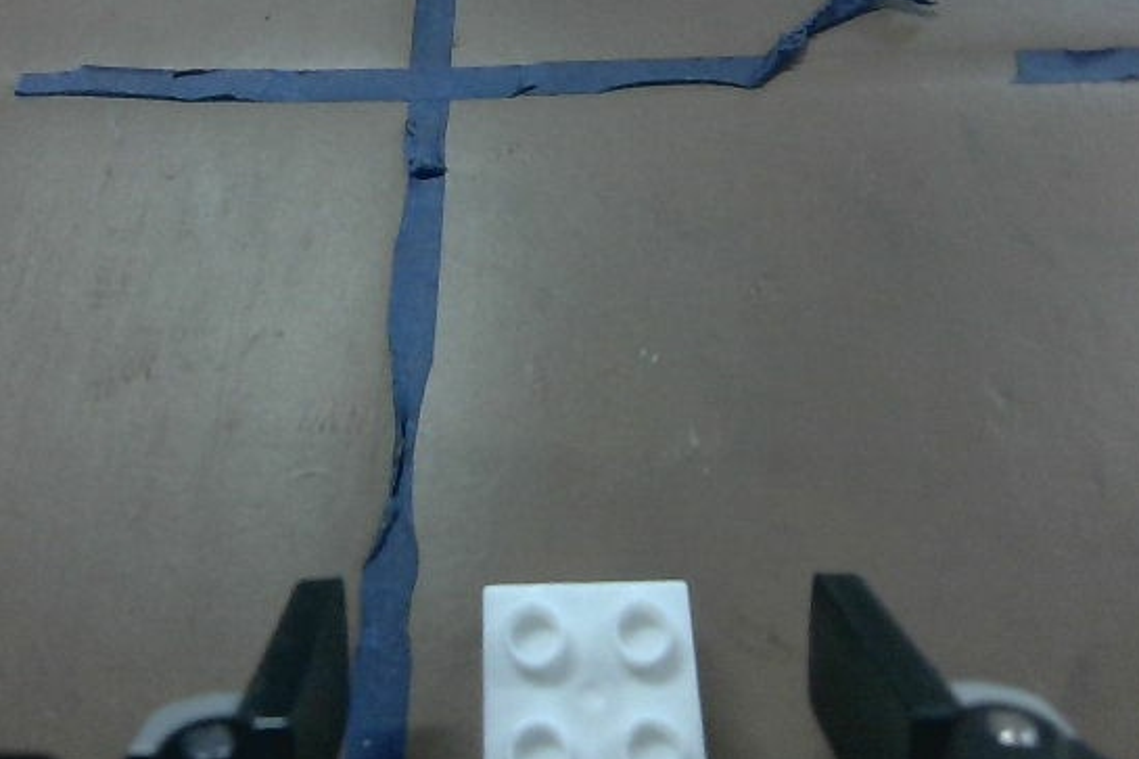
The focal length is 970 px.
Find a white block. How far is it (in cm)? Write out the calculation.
Location: (590, 663)
Endpoints: (486, 679), (697, 674)
Span in pixels = √((697 - 486)² + (679 - 674)²) = 211 px
True span ≈ 3.1 cm
Distance from the camera = focal length × true span / span in pixels = 970 × 3.1 / 211 = 14.3 cm
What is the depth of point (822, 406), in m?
0.184
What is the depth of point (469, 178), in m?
0.217
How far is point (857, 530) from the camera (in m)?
0.172
